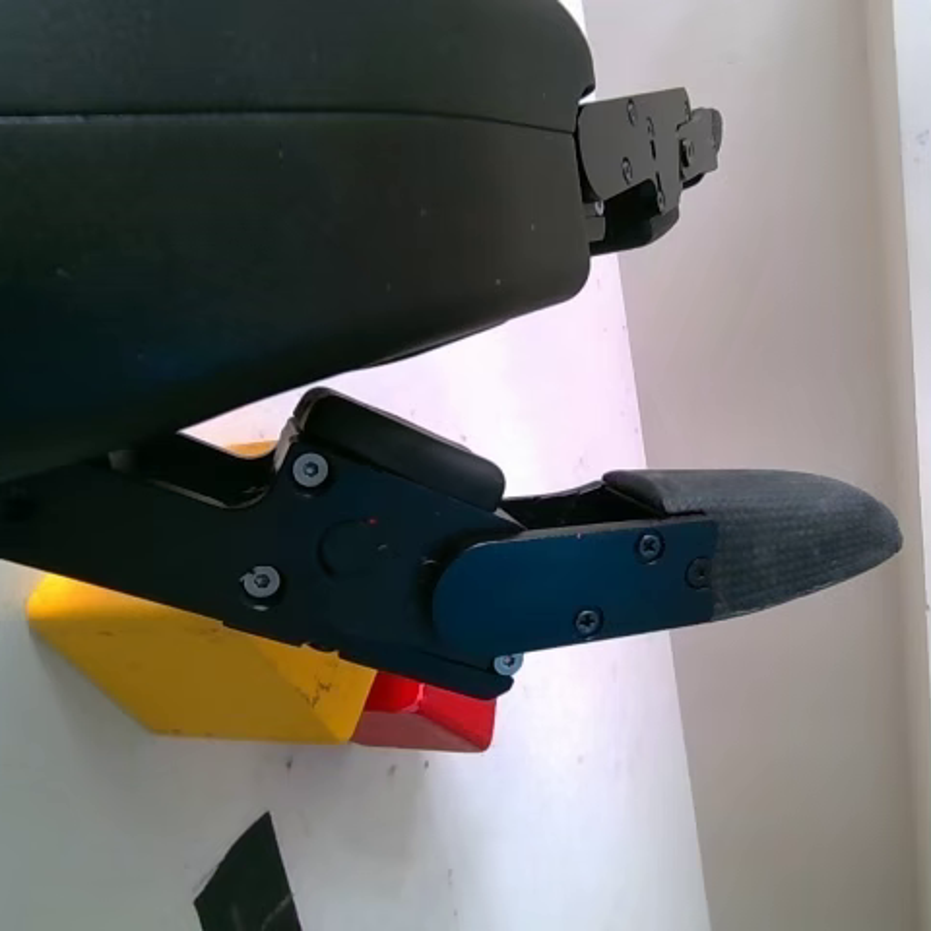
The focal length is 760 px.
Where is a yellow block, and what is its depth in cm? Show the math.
Position in the image: (196, 677)
Edge pixels: (38, 634), (355, 724)
Apparent size = √((355 - 38)² + (724 - 634)²) = 330 px
Physical size ≈ 6.4 cm
Depth = focal length × physical size / apparent size = 760 × 6.4 / 330 = 14.7 cm
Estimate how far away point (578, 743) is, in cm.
42.5
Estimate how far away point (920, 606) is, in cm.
56.9
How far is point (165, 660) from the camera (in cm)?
14.5
